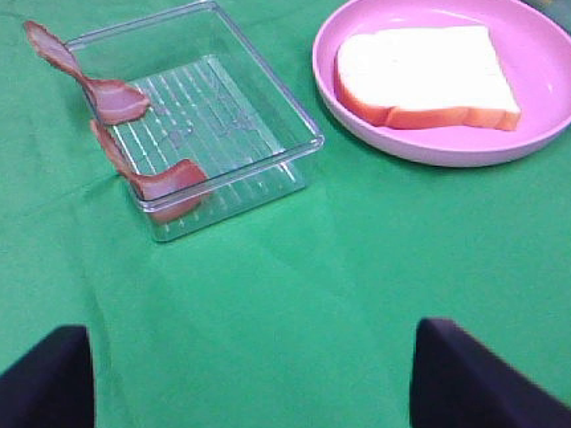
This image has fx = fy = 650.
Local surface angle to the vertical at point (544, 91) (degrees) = 70
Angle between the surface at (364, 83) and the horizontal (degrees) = 5
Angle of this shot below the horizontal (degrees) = 51
